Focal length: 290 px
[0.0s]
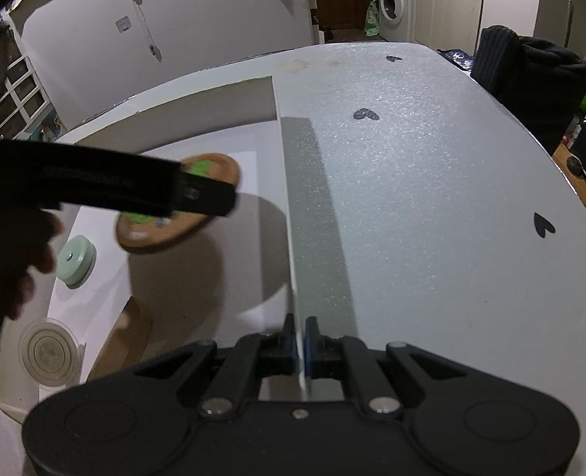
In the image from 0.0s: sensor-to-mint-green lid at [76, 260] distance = 207 millimetres
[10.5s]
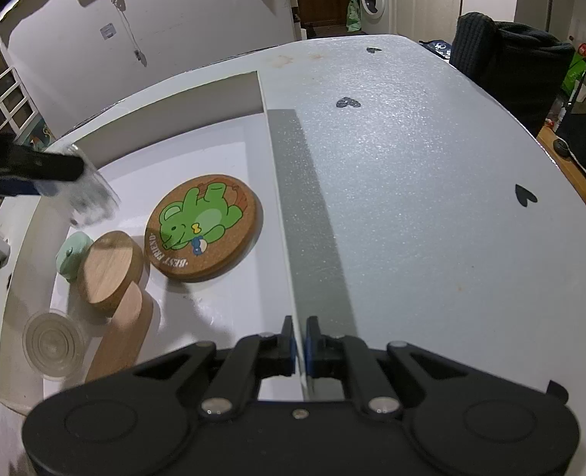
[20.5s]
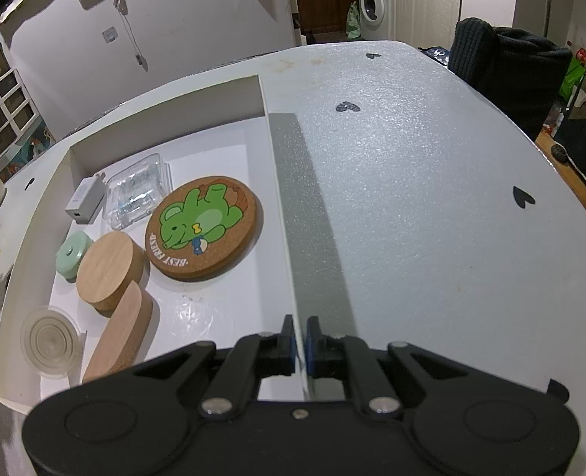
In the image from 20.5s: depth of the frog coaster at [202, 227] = 210 millimetres
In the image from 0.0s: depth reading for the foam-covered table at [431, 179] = 218 millimetres
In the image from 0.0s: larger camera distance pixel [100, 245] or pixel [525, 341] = pixel [100, 245]
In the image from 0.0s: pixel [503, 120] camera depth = 259 millimetres
